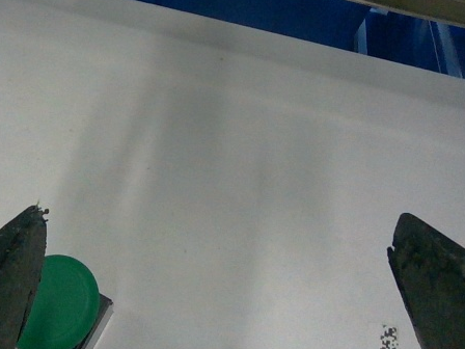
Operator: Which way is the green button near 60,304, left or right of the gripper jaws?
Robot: Left
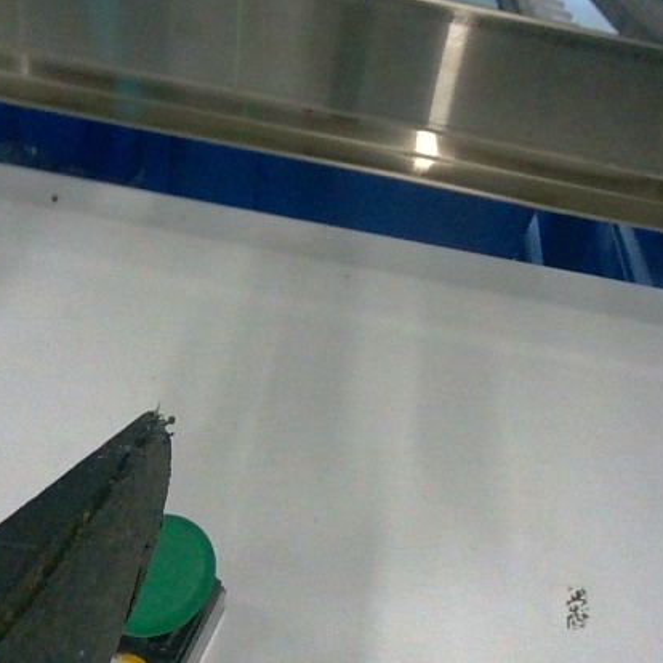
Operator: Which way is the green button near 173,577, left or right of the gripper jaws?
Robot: Left
